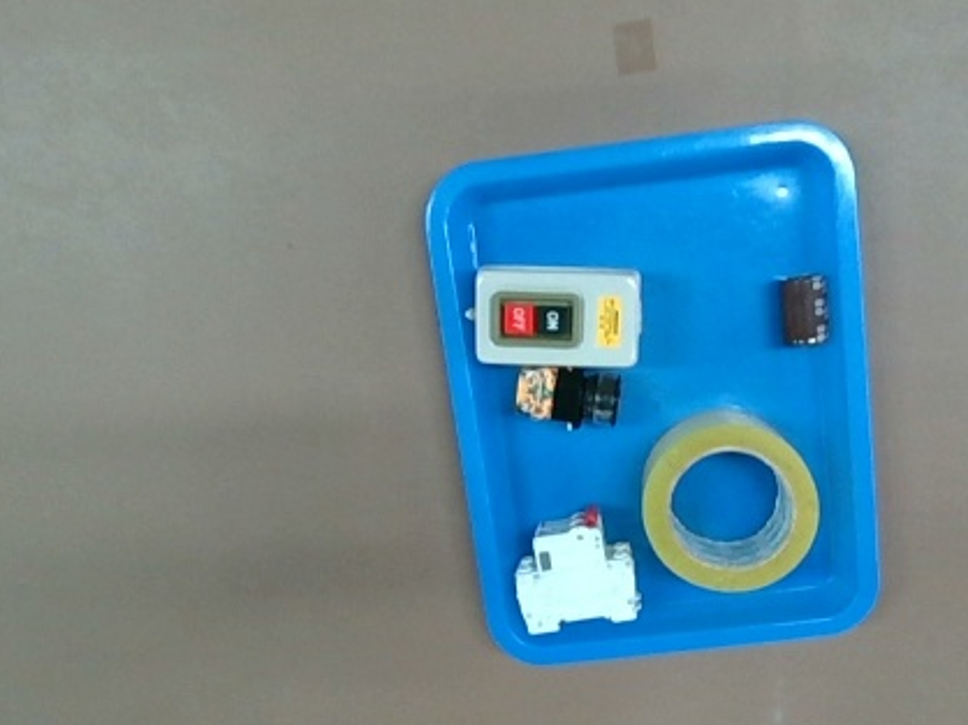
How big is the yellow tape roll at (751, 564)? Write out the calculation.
True size: about 11.6 cm
Opposite edges: (730, 411), (730, 591)
Size in pixels = 591 - 411 = 180 px
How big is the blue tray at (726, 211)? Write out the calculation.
True size: about 33.1 cm
Opposite edges: (632, 141), (696, 649)
Size in pixels = sqrt((696 - 632)^2 + (649 - 141)^2) = 512 px
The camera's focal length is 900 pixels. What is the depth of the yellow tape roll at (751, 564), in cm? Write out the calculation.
Depth = focal length * true size / size in pixels = 900 * 11.6 / 180 = 58.0 cm
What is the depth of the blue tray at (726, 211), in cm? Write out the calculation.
Depth = focal length * true size / size in pixels = 900 * 33.1 / 512 = 58.2 cm
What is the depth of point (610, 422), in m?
0.574
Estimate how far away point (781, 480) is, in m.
0.570
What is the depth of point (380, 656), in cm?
64.8
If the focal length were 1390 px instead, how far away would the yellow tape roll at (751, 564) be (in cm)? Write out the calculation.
Depth = focal length * true size / size in pixels = 1390 * 11.6 / 180 = 89.6 cm
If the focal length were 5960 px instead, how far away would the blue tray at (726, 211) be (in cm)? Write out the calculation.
Depth = focal length * true size / size in pixels = 5960 * 33.1 / 512 = 385.3 cm
